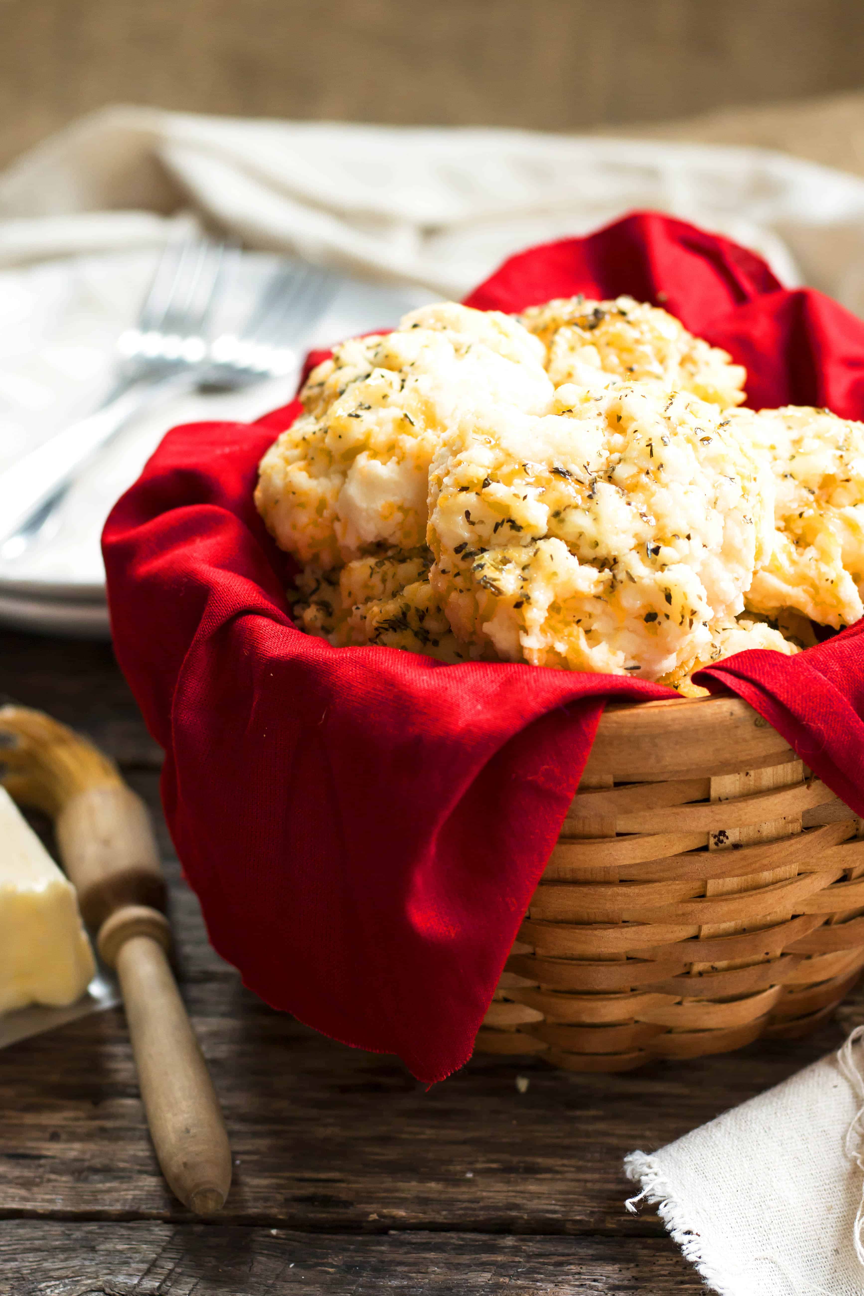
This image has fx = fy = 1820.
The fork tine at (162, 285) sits 58 cm from the camera.
